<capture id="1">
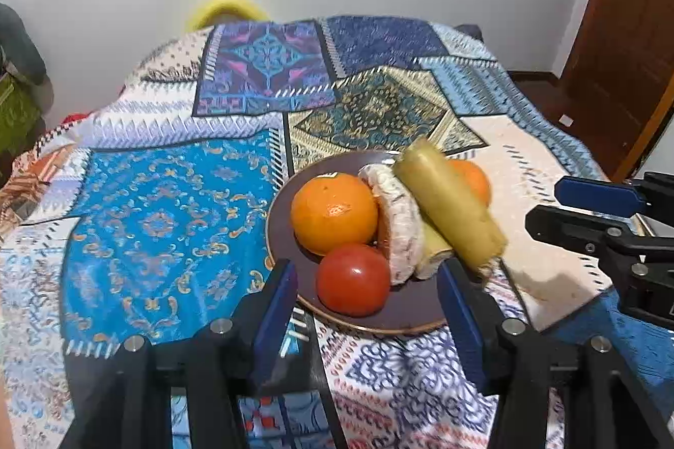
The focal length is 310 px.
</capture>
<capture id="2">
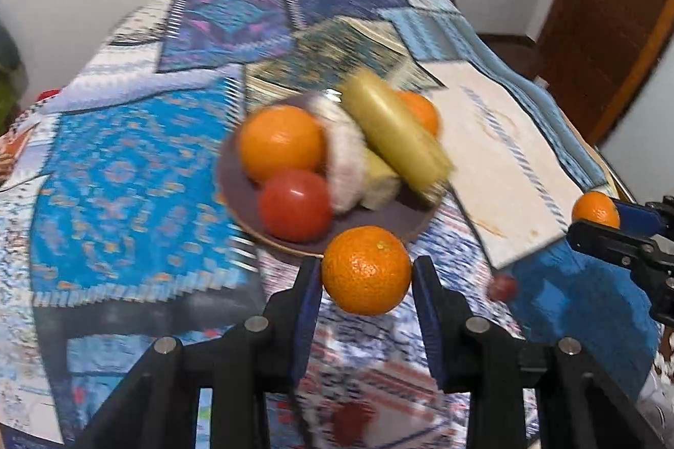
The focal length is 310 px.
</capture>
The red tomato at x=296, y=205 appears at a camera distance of 191 millimeters.
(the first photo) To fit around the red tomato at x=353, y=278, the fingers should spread 48 millimeters.
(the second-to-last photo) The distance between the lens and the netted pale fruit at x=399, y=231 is 209 millimeters.
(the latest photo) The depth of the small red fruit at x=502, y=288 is 209 millimeters.
